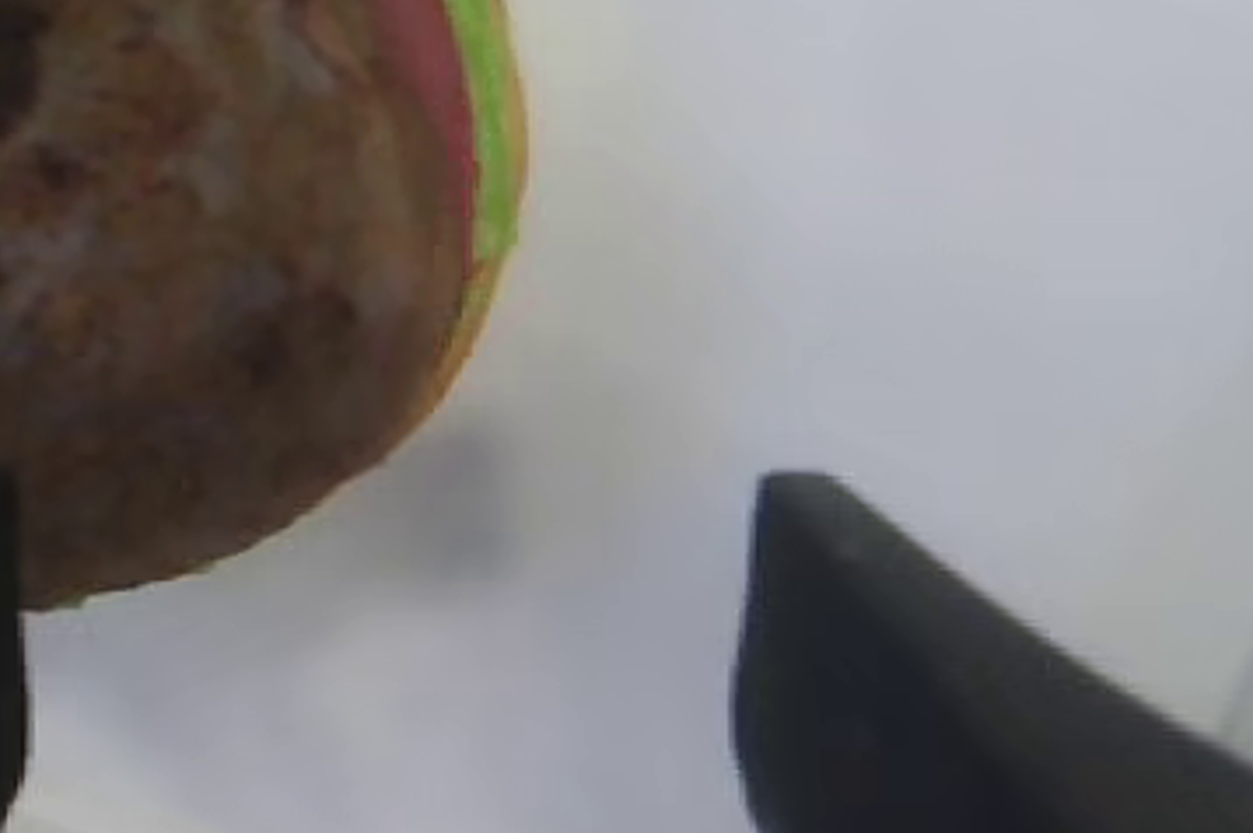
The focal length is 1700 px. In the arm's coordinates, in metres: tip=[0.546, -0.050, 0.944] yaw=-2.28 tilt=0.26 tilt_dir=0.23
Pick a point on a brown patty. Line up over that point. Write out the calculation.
Brown patty: pixel (64, 187)
Going straight down, the gripper lands at: (548, 268)
Offset right in the image ≈ -0.049 m
Offset up in the image ≈ 0.016 m
Image right, in the arm's axes = (cos(yaw), sin(yaw)) = (cos(-2.28), sin(-2.28)) = (-0.651, -0.759)
Image up, in the arm's axes = (-sin(yaw), cos(yaw)) = (0.759, -0.651)
Move = offset right × image right + offset up × image up = -0.049 × (-0.651, -0.759) + 0.016 × (0.759, -0.651) = (0.044, 0.027) m
Goal = tip + move = (0.546, -0.050) + (0.044, 0.027) = (0.590, -0.023) m
Distance to move = √(0.044² + 0.027²) = 0.052 m
Lined up already (within 0.02 m)? 0.052 ≥ 0.02, so no
